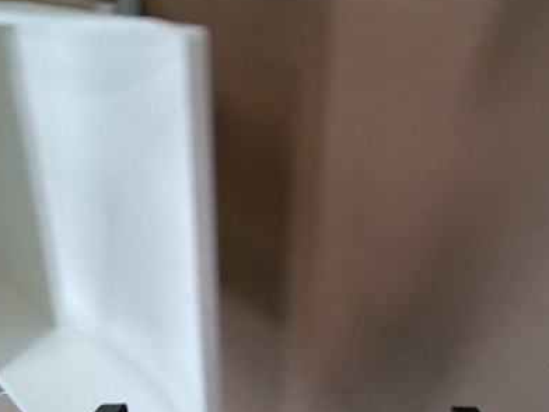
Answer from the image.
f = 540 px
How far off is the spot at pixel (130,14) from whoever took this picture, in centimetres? 40.2 centimetres
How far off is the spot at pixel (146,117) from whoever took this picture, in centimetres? 28.3 centimetres
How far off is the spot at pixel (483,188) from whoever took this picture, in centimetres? 23.8 centimetres
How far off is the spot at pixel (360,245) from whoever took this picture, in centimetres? 30.2 centimetres
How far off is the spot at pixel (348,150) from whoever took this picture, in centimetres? 29.4 centimetres
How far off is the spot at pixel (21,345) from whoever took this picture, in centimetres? 43.9 centimetres
